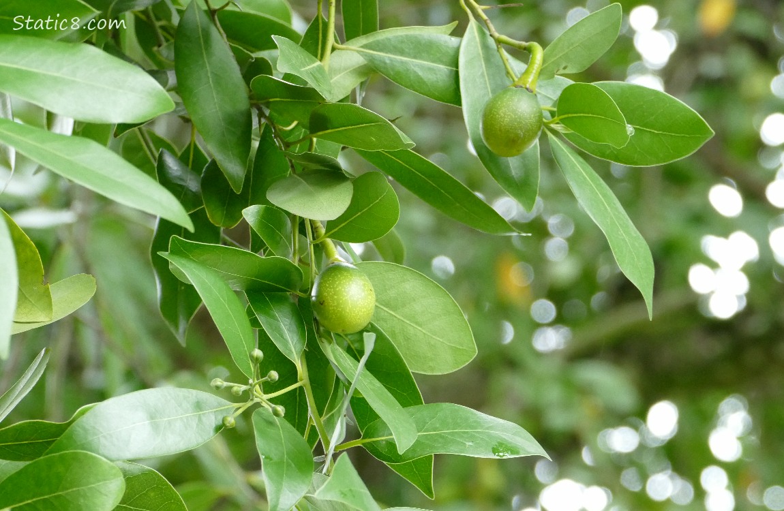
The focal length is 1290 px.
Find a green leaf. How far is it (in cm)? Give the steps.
Location: (474, 103)
Endpoints: (469, 22), (527, 209)
Apparent span = √((527 − 469)² + (209 − 22)²) = 196 px
True span ≈ 6.4 cm
Distance = focal length × true span / apparent span = 1290 × 6.4 / 196 = 42.1 cm
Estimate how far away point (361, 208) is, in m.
0.40
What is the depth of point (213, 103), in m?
0.41
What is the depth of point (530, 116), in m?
0.40
